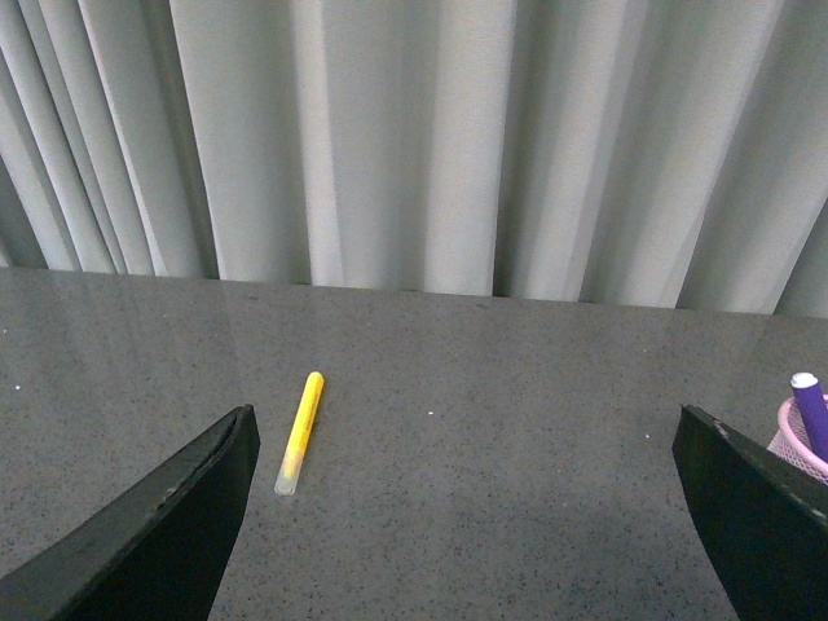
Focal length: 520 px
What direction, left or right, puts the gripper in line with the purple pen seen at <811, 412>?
Right.

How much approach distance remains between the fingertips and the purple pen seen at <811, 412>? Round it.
About 18 centimetres.

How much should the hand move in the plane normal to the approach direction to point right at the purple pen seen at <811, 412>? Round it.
25 centimetres to the right, 15 centimetres down.

